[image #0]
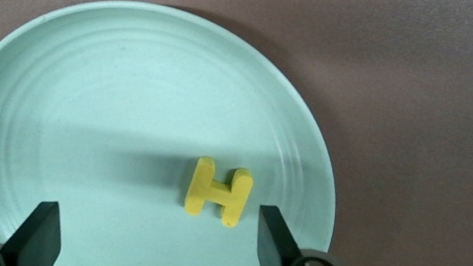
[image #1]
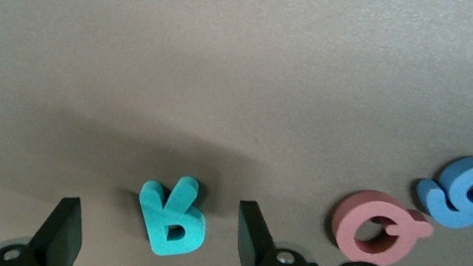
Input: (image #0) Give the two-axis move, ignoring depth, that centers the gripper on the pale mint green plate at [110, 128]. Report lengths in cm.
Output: 3.0cm left, 3.3cm up.
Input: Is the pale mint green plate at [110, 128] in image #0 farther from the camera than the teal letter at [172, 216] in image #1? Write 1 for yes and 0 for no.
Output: 1
